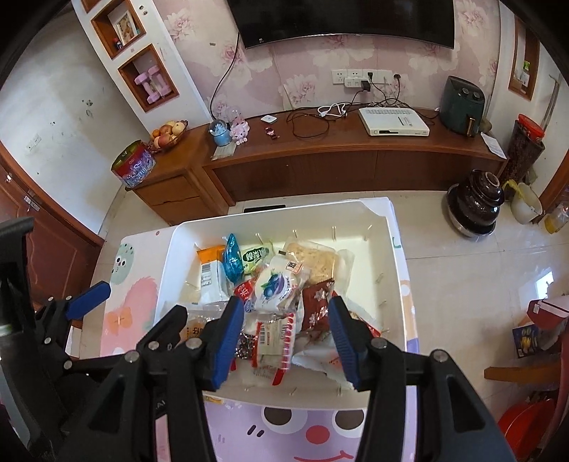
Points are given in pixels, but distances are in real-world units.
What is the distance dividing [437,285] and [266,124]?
48.96 inches

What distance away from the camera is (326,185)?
115.3 centimetres

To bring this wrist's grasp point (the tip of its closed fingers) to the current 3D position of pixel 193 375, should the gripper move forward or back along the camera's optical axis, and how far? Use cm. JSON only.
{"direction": "back", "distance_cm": 6.8}

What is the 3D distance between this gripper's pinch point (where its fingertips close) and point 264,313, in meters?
0.141

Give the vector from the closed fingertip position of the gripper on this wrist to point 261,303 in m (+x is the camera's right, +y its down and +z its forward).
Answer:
(-0.030, 0.034, 0.127)

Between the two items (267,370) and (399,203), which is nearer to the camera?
(267,370)

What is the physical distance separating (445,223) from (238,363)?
4.012 feet

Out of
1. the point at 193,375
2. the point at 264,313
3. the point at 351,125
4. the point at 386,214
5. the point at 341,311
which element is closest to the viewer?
the point at 193,375

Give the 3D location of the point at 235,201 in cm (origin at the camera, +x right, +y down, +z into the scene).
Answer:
(-31.5, -27.4, 134.0)

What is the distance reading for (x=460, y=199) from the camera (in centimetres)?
84.8

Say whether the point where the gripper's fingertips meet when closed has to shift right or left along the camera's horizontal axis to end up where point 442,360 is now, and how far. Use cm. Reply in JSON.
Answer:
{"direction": "right", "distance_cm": 5.9}

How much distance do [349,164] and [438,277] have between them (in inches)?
28.16

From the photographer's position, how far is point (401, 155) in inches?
34.67

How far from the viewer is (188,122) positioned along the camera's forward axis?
3.501ft

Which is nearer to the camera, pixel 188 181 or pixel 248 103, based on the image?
pixel 188 181

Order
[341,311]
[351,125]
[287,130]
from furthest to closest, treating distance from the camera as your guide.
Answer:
[287,130], [351,125], [341,311]

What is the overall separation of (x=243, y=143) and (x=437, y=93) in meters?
1.204

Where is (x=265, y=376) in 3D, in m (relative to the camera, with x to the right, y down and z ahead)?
(-0.028, 0.183, 0.263)

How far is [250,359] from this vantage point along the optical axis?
0.910 ft

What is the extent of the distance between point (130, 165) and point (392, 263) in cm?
117.9

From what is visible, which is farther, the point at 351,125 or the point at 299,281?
the point at 351,125

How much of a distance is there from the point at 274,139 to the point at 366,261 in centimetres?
90.6

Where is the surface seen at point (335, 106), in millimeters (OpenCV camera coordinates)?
(287, -790, 1033)

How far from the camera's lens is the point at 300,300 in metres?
0.263

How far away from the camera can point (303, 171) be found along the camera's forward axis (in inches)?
42.01

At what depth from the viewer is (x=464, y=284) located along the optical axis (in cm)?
80.4

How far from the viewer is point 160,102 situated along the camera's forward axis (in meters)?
0.915
